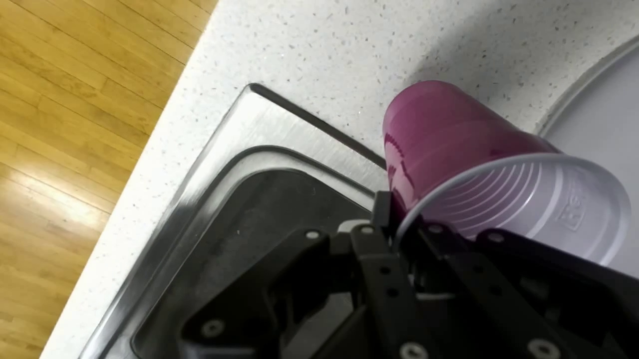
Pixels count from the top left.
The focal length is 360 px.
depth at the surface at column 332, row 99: 276 millimetres
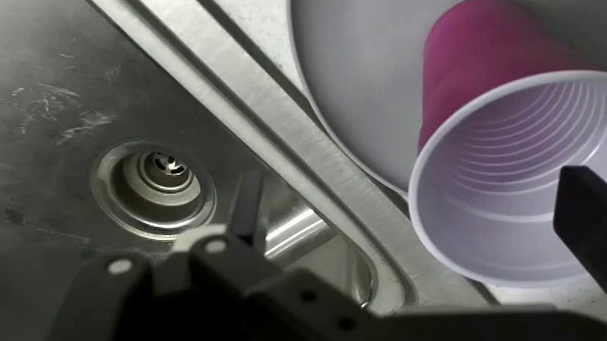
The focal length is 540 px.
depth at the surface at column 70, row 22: 419 millimetres
